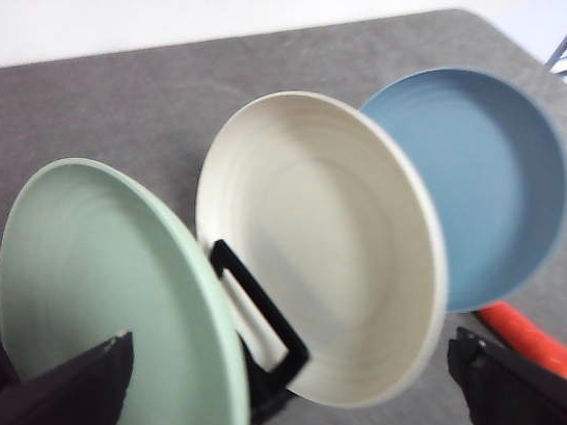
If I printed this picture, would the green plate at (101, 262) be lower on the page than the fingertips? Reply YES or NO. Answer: NO.
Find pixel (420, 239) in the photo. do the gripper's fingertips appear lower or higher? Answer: Lower.
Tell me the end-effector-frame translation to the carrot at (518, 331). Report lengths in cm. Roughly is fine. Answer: Right by 21cm, down by 15cm and forward by 27cm.
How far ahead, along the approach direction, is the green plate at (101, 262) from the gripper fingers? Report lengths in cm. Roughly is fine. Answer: Around 13cm.
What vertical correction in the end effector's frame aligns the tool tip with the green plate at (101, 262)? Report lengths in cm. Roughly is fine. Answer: Down by 3cm.
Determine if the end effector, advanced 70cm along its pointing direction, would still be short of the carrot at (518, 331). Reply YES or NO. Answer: NO.
